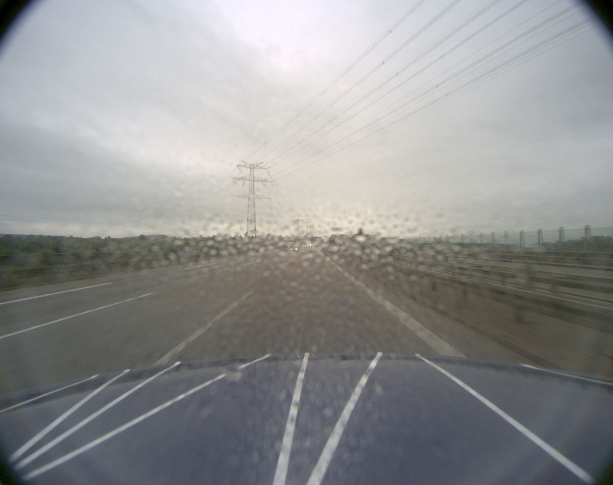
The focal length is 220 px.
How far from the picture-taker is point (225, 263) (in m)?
21.9

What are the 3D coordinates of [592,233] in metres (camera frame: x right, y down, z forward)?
(25.63, -1.04, 19.35)

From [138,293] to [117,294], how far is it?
2.60ft

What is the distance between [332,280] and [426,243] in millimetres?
44325

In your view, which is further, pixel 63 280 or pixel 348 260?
pixel 348 260

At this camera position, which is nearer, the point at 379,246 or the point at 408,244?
the point at 408,244

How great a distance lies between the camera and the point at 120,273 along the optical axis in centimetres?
1553

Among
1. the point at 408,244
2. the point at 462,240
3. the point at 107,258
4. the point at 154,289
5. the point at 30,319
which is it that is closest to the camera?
the point at 30,319

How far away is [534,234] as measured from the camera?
79.9 feet

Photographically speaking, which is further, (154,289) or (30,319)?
(154,289)

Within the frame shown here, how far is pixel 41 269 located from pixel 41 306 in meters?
7.27

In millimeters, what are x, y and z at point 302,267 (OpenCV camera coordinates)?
(-406, 1708, 15969)

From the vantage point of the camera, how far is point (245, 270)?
1529cm

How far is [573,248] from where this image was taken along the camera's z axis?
68.1 feet

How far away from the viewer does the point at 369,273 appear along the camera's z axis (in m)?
11.8

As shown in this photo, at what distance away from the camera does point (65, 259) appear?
13538 millimetres

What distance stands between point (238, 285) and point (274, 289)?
7.36ft

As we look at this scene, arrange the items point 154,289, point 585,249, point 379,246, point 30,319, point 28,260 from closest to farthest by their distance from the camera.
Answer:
1. point 30,319
2. point 154,289
3. point 28,260
4. point 585,249
5. point 379,246

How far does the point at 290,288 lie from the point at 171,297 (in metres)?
4.27

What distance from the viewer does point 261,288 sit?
885 centimetres

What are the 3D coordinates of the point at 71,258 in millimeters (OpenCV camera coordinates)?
(-15256, 894, 13887)

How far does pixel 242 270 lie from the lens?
51.1ft

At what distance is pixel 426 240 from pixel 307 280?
44977 mm
